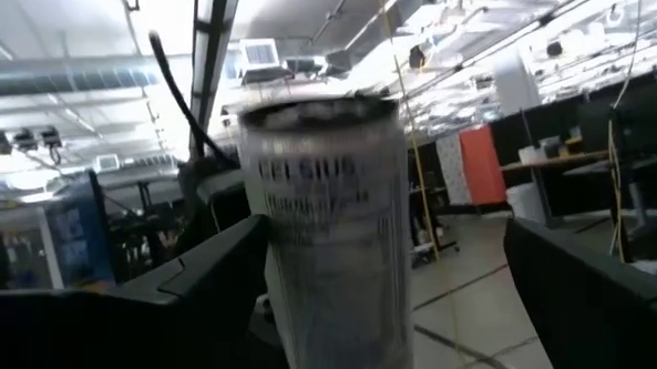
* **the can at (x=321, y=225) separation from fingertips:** 0.03 metres.
